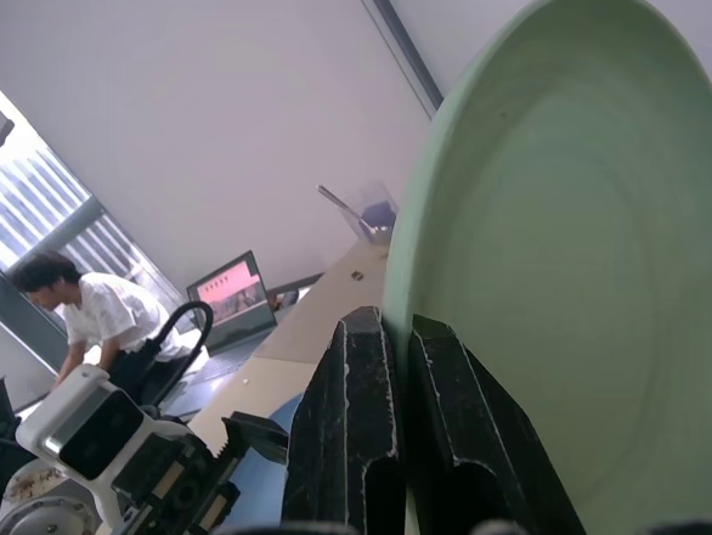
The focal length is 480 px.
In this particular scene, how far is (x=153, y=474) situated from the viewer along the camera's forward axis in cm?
24.3

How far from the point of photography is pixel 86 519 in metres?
0.297

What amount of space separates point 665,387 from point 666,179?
0.240 ft

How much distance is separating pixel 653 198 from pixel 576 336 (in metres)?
0.063

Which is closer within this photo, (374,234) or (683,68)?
(683,68)

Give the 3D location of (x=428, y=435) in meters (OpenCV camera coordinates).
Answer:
(0.010, 0.024, 0.067)

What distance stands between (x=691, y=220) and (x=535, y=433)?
156 mm

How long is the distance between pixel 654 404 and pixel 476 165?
110 millimetres

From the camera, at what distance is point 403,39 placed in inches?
35.71

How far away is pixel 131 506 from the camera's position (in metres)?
0.247

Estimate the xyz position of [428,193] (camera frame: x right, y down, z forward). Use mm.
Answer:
(12, -13, 83)

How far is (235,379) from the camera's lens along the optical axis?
776 millimetres

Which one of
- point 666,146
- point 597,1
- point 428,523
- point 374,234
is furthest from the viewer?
point 374,234

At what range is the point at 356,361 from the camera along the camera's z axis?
72 millimetres

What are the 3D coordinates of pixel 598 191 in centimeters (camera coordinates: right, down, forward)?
(7.8, -2.5, 15.5)

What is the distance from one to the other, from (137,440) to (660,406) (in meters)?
0.240

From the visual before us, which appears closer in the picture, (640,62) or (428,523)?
(428,523)

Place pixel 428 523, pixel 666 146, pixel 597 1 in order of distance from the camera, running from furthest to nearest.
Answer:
pixel 666 146
pixel 597 1
pixel 428 523

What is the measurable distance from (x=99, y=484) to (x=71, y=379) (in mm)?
54

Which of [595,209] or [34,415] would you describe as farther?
[34,415]

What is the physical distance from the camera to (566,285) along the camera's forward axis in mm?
145

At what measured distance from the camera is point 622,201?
0.162 metres

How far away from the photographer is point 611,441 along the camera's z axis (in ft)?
0.497
